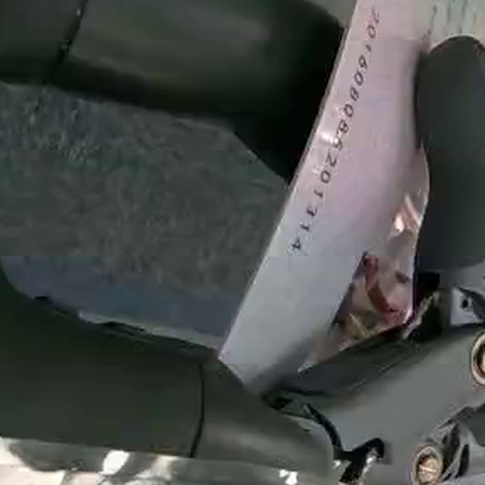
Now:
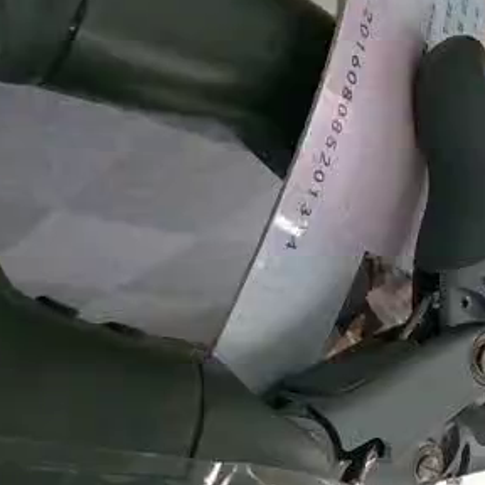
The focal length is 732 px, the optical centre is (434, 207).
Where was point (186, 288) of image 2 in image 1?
out of view
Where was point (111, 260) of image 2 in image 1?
out of view
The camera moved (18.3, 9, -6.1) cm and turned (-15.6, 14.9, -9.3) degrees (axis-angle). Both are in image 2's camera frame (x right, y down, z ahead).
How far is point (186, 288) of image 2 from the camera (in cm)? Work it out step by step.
Match in image 1: out of view, so can't triangulate
Depth ≈ 277.7 cm
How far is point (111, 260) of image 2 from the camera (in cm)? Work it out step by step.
Match in image 1: out of view, so can't triangulate
Depth ≈ 241.1 cm
